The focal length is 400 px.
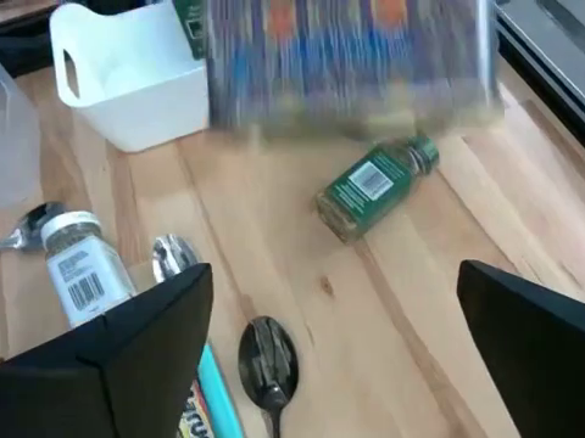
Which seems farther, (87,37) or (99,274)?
(87,37)

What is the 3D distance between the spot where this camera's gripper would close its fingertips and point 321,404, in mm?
219

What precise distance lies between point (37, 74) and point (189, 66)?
181mm

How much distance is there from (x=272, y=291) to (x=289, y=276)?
1.9 centimetres

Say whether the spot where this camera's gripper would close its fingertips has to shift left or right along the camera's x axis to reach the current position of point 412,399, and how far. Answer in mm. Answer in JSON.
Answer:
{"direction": "right", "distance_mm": 74}

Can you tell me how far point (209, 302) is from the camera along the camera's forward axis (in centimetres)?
9.8

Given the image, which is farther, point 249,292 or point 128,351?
point 249,292

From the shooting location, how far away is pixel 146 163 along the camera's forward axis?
0.397 m

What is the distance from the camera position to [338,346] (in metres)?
0.309

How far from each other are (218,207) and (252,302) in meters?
0.096

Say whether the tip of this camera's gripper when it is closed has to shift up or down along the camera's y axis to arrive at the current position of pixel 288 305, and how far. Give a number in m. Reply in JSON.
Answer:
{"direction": "down", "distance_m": 0.053}

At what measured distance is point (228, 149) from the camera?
395 mm

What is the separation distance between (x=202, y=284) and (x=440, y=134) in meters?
0.345

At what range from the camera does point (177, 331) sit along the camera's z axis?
79 millimetres

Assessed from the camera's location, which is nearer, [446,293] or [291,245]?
[446,293]

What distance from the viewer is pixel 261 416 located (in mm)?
293

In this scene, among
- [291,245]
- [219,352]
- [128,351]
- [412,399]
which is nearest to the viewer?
[128,351]

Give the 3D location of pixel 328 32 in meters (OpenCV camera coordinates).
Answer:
(0.012, -0.062, 0.131)

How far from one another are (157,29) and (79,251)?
264 mm

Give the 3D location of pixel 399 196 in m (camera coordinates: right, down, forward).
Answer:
(0.088, -0.019, 0.326)

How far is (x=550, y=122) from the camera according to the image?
0.374m

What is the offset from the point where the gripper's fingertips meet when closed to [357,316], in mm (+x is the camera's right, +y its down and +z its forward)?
(38, 61, 208)

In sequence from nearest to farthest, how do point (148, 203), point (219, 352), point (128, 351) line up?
point (128, 351) → point (219, 352) → point (148, 203)

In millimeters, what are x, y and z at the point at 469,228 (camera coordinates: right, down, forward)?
(154, 8, 338)

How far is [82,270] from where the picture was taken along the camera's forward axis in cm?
30.8

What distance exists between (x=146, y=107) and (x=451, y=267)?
297 mm

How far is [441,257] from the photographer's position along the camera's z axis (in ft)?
1.083
